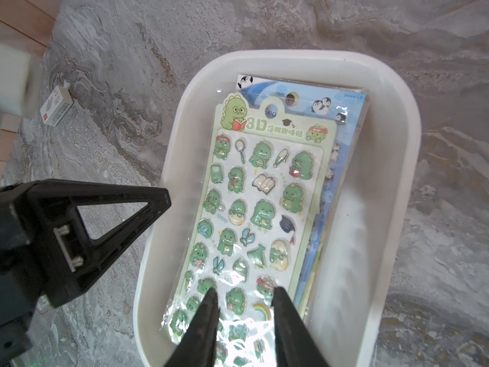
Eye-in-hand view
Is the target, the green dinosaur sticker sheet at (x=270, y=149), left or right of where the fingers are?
The answer is right.

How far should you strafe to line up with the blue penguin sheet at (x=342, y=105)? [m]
Roughly 0.061 m to the right for the blue penguin sheet at (x=342, y=105).

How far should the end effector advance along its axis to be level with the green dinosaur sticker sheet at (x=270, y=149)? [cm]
Still 9.0 cm.

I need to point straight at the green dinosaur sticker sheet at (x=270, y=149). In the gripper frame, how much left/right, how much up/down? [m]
In the gripper's frame, pointing the fingers straight at the green dinosaur sticker sheet at (x=270, y=149) calls for a shift of 0.015 m to the right and 0.038 m up.

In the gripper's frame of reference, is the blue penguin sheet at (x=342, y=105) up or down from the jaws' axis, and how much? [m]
In gripper coordinates, the vertical correction needed to align with the blue penguin sheet at (x=342, y=105) is 0.069 m up.

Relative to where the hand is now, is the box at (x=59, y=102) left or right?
I'd say left.

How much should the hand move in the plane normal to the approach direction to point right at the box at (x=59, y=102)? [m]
The in-plane displacement from the gripper axis to the box at (x=59, y=102) amounts to 0.304 m to the left and 0.048 m up.

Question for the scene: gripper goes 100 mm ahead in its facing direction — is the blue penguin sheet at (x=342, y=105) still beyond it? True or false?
False.

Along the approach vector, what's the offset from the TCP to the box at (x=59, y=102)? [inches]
11.1 in forward.

